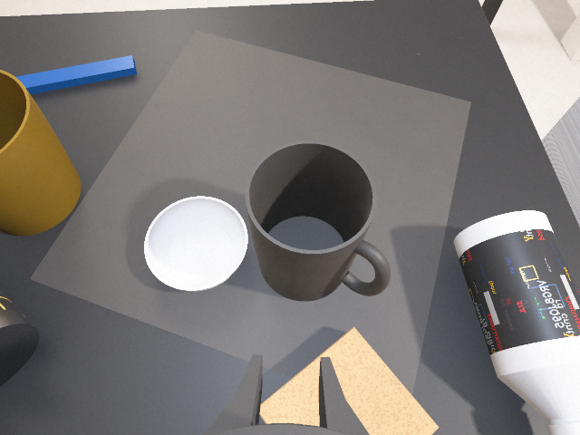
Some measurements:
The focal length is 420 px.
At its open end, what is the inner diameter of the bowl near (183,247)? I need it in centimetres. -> 8 centimetres
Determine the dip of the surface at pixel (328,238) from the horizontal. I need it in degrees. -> 0 degrees
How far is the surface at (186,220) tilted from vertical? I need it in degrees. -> 50 degrees
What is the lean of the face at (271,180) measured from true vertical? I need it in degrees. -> 1 degree
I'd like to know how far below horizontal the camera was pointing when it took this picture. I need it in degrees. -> 63 degrees
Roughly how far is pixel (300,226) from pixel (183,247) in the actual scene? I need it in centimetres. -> 10 centimetres
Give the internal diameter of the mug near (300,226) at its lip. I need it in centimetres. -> 8 centimetres
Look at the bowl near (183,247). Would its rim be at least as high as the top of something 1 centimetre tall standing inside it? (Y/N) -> Y
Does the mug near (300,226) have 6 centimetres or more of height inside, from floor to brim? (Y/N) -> Y
